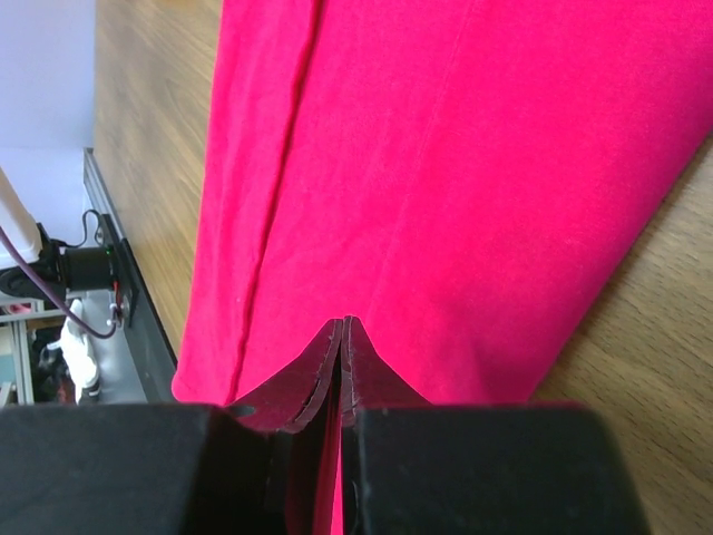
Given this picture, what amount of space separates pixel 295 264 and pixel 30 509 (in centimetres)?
22.5

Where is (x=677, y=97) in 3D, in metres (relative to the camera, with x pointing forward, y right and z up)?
(0.102, 0.075, 0.041)

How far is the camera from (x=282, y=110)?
24.3 cm

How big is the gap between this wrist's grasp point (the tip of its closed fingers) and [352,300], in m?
0.064

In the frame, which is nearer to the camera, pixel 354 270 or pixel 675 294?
pixel 675 294

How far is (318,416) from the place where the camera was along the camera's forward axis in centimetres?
7.2

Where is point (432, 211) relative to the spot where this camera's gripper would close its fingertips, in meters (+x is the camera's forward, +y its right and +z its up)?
(0.017, 0.033, 0.042)

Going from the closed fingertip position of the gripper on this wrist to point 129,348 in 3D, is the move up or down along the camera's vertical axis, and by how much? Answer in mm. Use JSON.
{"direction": "down", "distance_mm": 91}

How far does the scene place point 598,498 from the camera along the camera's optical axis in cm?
2.9

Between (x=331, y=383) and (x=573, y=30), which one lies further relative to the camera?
(x=573, y=30)

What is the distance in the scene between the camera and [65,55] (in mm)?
684

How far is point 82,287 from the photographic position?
597mm

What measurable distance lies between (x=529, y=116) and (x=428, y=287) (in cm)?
7.1

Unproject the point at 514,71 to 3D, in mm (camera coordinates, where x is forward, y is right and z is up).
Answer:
(134, 48, 61)

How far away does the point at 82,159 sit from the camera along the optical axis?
31.39 inches

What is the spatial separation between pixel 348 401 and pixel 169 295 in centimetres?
43.2

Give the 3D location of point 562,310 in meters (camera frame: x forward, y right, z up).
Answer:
(0.130, 0.060, -0.012)

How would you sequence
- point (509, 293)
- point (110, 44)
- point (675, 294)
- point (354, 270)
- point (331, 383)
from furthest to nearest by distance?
point (110, 44), point (354, 270), point (509, 293), point (675, 294), point (331, 383)

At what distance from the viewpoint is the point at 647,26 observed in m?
0.105

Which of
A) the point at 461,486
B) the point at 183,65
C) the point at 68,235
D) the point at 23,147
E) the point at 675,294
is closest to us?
the point at 461,486

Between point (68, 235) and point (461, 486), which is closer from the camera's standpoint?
point (461, 486)

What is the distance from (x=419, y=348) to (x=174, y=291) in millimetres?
343

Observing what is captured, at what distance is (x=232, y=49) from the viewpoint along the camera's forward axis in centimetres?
27.3

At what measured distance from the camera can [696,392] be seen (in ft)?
0.359

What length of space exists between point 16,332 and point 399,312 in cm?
254.8

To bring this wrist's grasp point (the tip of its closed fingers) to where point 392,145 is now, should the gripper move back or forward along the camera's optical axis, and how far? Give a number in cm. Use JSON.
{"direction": "forward", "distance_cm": 3.3}
